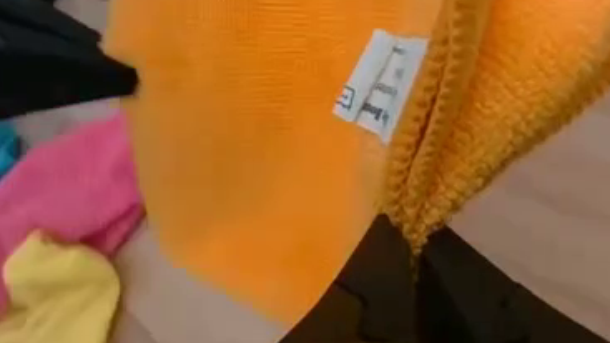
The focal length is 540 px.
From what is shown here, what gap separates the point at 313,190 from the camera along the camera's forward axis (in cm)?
16.3

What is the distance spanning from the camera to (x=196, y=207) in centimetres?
20.3

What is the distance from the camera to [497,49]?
0.100 m

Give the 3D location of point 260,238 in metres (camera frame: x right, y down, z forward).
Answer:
(-0.014, 0.022, 0.184)

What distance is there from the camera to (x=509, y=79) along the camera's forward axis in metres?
0.098

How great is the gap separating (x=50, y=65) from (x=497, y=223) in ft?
0.723

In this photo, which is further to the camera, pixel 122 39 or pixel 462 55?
pixel 122 39

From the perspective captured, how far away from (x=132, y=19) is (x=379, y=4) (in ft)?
0.328

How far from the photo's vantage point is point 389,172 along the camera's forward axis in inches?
4.18

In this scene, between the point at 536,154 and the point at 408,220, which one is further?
the point at 536,154

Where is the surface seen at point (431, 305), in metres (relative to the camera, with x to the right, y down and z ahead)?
(0.020, 0.021, 0.084)

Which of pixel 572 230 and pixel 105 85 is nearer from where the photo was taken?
pixel 105 85

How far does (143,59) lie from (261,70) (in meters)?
0.054

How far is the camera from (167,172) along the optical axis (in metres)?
0.209

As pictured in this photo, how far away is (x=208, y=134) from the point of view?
0.626ft

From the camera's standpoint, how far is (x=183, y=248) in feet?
0.693

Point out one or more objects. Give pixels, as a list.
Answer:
- white label (376, 87)

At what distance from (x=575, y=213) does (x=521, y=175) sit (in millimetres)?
35
